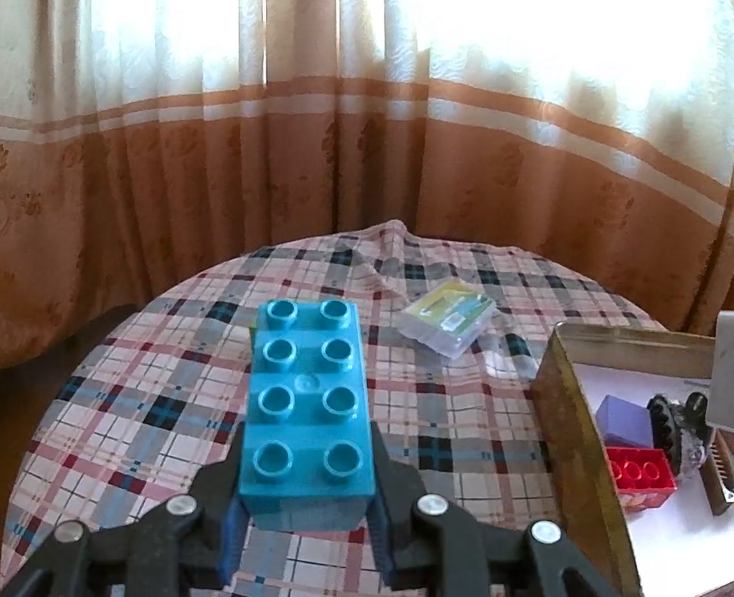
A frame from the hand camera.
What's the camera's distance to the round table at (169, 385)?
a. 47cm
b. 22cm
c. 15cm
d. 32cm
-> b.
Range to the purple block at (624, 419)?
a. 4cm
b. 20cm
c. 9cm
-> b.
Which one is less deep in the scene, the spot at pixel (395, 89) or the long blue toy brick at (307, 403)?
a. the long blue toy brick at (307, 403)
b. the spot at pixel (395, 89)
-> a.
How far back from the lens is the gold tin tray at (564, 410)?
a. 33cm
b. 19cm
-> b.
